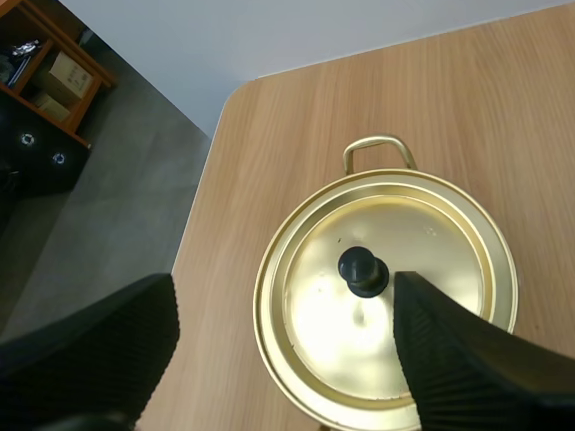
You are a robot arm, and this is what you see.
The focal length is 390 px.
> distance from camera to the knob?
About 22.6 cm from the camera.
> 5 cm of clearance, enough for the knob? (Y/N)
Y.
